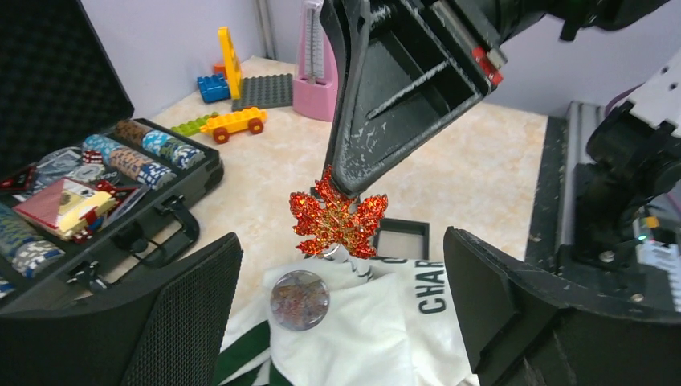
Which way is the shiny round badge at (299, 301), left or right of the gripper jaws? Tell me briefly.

I'd say left.

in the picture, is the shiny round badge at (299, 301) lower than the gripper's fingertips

Yes.

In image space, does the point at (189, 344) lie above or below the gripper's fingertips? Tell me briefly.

The point at (189, 344) appears below the gripper's fingertips in the image.

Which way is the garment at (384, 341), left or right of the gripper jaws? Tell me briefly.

I'd say right.

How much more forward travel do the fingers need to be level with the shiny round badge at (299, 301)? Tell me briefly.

0.023 m in the pointing direction.

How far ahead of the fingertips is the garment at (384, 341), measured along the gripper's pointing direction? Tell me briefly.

It's 0.014 m.

